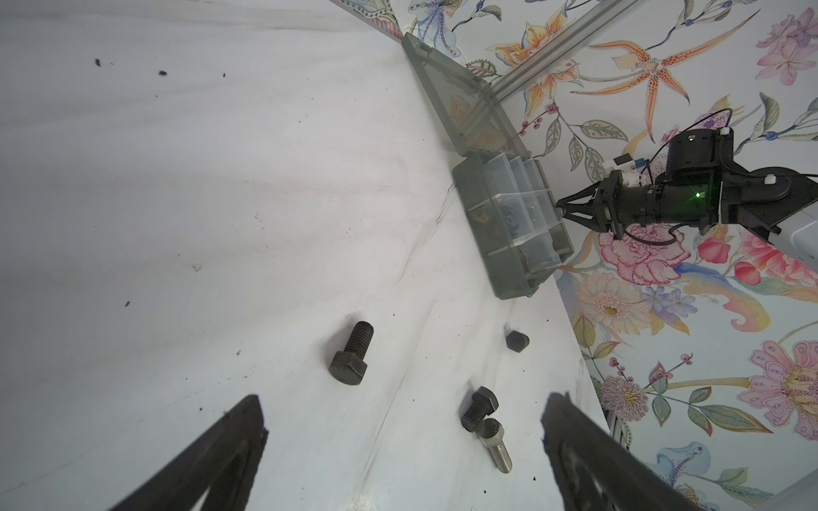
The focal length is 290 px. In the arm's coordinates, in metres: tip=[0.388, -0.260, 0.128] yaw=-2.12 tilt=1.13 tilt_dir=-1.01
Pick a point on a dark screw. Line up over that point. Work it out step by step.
Dark screw: pixel (347, 368)
Going straight down, the gripper lands at: (265, 411)
Offset right in the picture ~ 0.041 m
Offset up in the picture ~ 0.024 m
Picture right, in the arm's axes = (cos(yaw), sin(yaw)) = (cos(-2.12), sin(-2.12)) = (-0.522, -0.853)
Picture up, in the arm's axes = (-sin(yaw), cos(yaw)) = (0.853, -0.522)
Move = offset right * picture right + offset up * picture up = 0.041 * (-0.522, -0.853) + 0.024 * (0.853, -0.522) = (-0.001, -0.048) m
New position = tip + move = (0.388, -0.260) + (-0.001, -0.048) = (0.387, -0.308) m
Length of the move = sqrt((-0.001)**2 + (-0.048)**2) = 0.048 m
Already lined up (within 0.02 m)? 0.048 >= 0.02, so no
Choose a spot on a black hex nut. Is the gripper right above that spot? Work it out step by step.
Black hex nut: pixel (515, 339)
Going straight down, the gripper lands at: (265, 411)
Offset right in the picture ~ 0.308 m
Offset up in the picture ~ 0.076 m
Picture right, in the arm's axes = (cos(yaw), sin(yaw)) = (cos(-2.12), sin(-2.12)) = (-0.522, -0.853)
Picture up, in the arm's axes = (-sin(yaw), cos(yaw)) = (0.853, -0.522)
Move = offset right * picture right + offset up * picture up = 0.308 * (-0.522, -0.853) + 0.076 * (0.853, -0.522) = (-0.096, -0.302) m
New position = tip + move = (0.388, -0.260) + (-0.096, -0.302) = (0.292, -0.562) m
Length of the move = sqrt((-0.096)**2 + (-0.302)**2) = 0.317 m
Lined up (within 0.02 m)? 0.317 >= 0.02, so no
